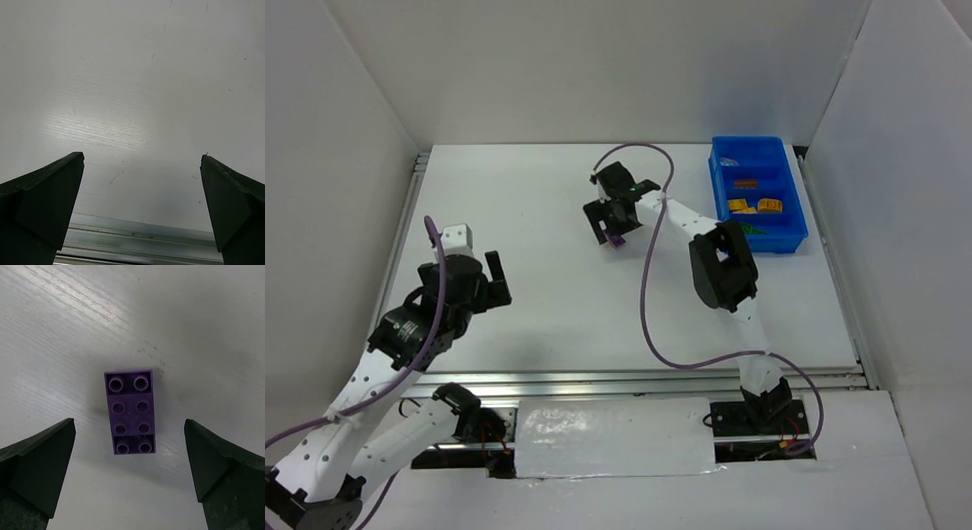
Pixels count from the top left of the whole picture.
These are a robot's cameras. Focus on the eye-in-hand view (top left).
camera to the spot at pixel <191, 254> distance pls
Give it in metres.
0.334 metres
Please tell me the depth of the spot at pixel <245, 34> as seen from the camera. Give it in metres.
0.366 metres
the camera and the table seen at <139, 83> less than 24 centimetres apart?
nope
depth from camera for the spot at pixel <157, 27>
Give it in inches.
14.4 inches
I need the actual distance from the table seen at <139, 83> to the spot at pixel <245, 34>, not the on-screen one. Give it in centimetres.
20.9 centimetres
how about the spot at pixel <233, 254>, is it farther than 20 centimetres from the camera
nope
